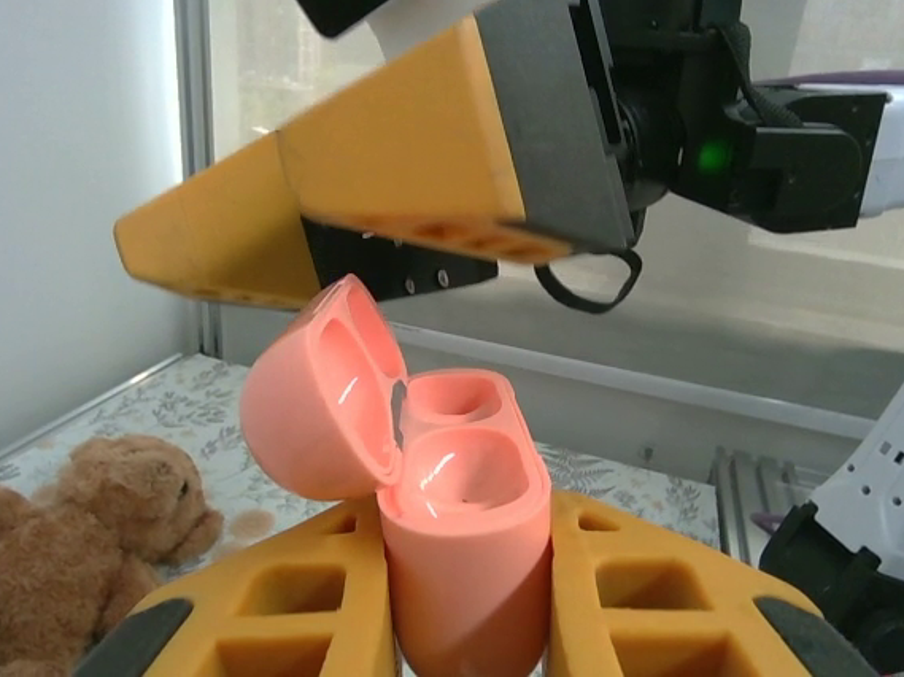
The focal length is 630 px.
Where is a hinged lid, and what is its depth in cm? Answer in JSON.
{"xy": [315, 409], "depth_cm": 6.8}
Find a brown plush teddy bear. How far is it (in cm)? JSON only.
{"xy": [69, 552], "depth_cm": 43.8}
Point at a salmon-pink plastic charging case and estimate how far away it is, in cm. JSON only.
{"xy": [458, 552], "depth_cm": 6.7}
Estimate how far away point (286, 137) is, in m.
0.102
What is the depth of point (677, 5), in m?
0.222
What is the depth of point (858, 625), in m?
0.387
